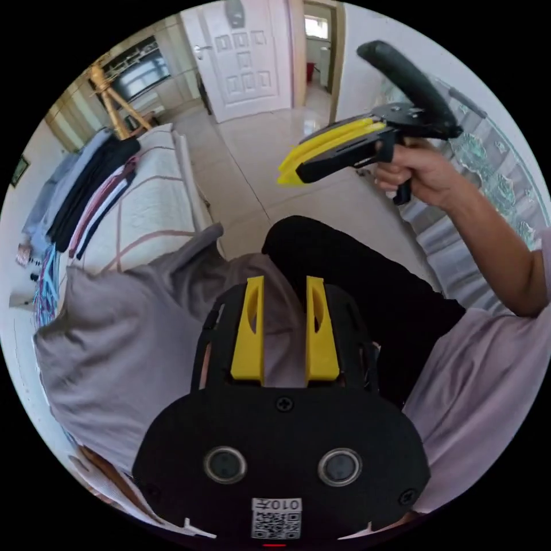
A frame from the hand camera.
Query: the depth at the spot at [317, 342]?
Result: 7.4 centimetres
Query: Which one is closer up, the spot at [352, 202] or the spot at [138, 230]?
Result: the spot at [138, 230]
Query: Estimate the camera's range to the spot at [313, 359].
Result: 6.7 centimetres
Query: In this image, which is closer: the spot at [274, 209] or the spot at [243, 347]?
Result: the spot at [243, 347]
